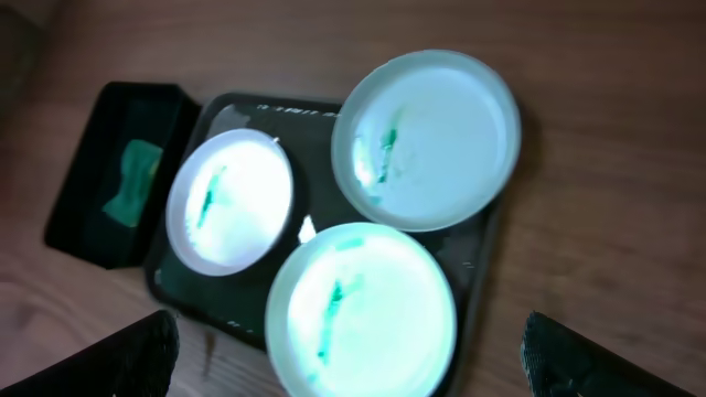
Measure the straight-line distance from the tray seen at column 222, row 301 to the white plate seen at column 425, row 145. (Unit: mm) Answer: The 3D distance between the tray seen at column 222, row 301 and the white plate seen at column 425, row 145 comes to 297 mm.
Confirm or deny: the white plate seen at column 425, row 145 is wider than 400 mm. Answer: no
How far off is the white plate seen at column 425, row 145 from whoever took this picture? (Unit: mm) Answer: The camera sees the white plate seen at column 425, row 145 at a depth of 374 mm.
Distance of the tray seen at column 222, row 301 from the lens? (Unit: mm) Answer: The camera is separated from the tray seen at column 222, row 301 by 427 mm.
